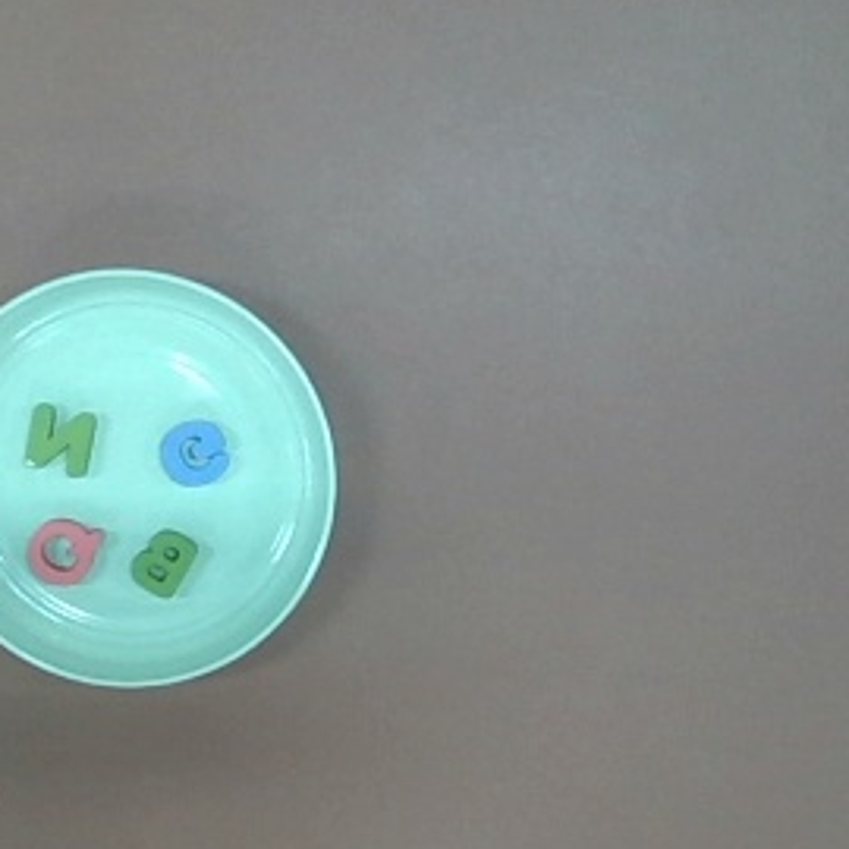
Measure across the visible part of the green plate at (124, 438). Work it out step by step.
Physical size: about 19.8 cm
Edge pixels: (125, 271), (125, 687)
Size in pixels = 687 - 271 = 416 px
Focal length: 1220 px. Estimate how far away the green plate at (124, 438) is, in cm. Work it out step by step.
Distance = focal length * physical size / size in pixels = 1220 * 19.8 / 416 = 58.1 cm
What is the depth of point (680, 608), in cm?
60.5
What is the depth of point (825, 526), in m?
0.60
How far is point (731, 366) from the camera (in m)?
0.58
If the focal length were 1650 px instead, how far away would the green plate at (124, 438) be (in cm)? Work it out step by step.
Distance = focal length * physical size / size in pixels = 1650 * 19.8 / 416 = 78.5 cm
